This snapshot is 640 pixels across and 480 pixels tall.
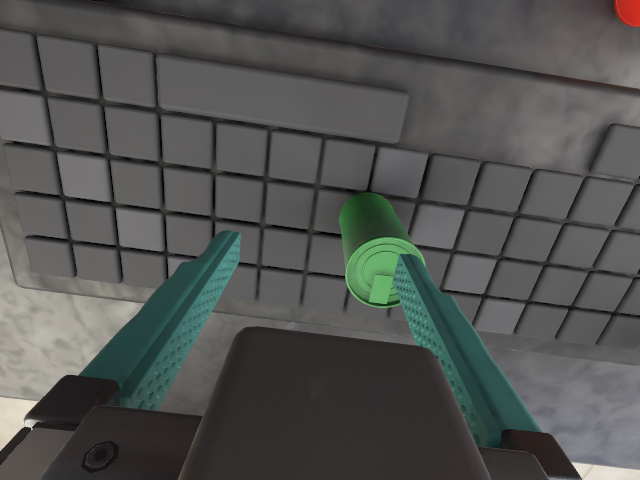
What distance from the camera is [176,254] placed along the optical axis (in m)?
0.38

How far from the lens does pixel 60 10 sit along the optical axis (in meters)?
0.29

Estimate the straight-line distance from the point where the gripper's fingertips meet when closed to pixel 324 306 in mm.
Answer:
235

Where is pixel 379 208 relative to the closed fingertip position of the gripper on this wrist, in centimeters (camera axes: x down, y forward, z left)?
(-3.6, 11.6, -5.3)

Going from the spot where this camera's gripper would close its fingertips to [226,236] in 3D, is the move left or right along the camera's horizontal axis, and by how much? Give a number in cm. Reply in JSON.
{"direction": "left", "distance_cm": 4.4}

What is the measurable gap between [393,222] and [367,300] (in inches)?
2.53

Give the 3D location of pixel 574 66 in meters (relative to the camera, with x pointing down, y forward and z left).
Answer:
(-0.168, 0.315, -0.247)

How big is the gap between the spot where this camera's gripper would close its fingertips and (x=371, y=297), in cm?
9.0

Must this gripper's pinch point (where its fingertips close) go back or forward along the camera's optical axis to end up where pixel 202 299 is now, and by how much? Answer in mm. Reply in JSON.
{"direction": "back", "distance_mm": 55}

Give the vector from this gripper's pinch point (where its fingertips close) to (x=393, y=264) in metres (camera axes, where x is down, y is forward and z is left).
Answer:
(0.009, 0.065, -0.054)

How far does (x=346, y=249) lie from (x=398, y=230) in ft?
0.14

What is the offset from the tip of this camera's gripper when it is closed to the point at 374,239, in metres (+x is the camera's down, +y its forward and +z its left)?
(-0.009, 0.054, -0.038)

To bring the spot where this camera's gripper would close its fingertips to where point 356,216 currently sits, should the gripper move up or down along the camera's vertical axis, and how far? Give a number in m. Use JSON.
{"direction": "up", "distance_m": 0.029}

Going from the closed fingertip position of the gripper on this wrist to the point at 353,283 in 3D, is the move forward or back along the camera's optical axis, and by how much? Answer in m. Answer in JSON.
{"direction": "forward", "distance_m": 0.072}

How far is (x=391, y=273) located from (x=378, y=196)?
0.369 feet

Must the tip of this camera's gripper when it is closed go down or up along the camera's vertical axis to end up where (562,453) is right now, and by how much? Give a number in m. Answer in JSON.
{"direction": "down", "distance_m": 0.038}

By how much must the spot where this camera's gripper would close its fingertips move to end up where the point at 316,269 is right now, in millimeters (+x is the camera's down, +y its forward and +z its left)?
(25, 204, 3)

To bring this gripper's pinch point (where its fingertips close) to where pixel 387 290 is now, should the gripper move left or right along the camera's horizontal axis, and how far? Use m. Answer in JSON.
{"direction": "right", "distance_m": 0.050}

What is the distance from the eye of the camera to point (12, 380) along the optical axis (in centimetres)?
49.0

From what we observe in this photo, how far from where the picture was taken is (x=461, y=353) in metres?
0.10
